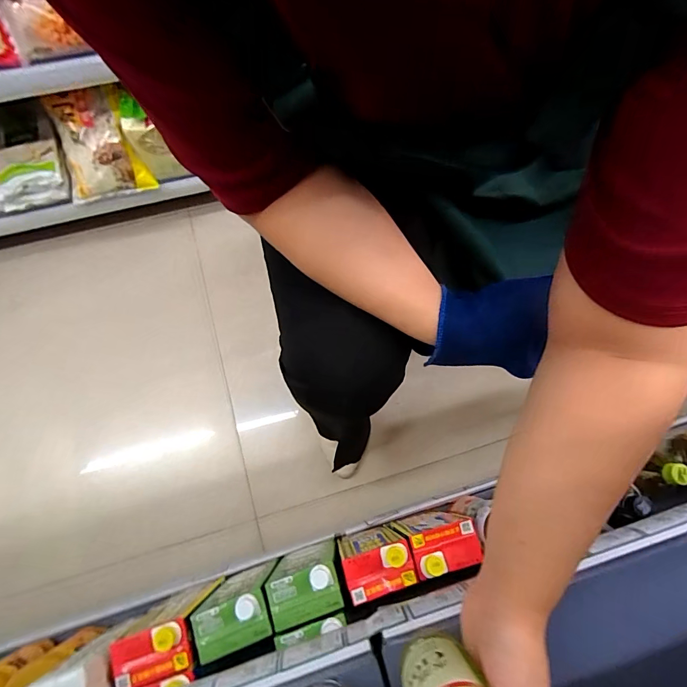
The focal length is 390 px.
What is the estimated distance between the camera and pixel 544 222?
48.5cm

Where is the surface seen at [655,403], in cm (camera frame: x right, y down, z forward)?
(20.9, 4.1, 25.3)

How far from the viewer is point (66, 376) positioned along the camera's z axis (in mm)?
1119

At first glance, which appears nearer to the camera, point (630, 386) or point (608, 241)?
point (608, 241)

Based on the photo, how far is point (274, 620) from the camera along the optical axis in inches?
18.40

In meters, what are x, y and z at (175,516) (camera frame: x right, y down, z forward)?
(-0.362, 0.374, 0.819)

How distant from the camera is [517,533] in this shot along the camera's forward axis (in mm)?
277

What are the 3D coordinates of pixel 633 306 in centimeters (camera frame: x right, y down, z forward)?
(17.3, -2.2, 22.8)

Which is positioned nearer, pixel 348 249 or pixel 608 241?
pixel 608 241

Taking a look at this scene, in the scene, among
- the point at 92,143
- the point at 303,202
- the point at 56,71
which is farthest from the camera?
the point at 92,143

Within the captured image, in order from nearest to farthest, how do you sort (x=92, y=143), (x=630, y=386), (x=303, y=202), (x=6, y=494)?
1. (x=630, y=386)
2. (x=303, y=202)
3. (x=92, y=143)
4. (x=6, y=494)

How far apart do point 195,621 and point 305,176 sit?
53.1cm

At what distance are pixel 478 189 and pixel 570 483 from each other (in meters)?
0.32

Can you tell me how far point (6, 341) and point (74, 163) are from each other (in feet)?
1.70

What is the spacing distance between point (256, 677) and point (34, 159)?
1056 millimetres

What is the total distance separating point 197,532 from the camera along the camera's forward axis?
30.98 inches

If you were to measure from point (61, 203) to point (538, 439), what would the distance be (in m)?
1.07

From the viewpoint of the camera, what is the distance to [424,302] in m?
0.33

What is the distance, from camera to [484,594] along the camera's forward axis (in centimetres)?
28.6

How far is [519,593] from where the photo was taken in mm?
268

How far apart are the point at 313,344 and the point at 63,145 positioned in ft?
2.83

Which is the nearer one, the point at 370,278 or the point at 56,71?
the point at 370,278

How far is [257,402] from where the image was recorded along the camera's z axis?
35.11 inches
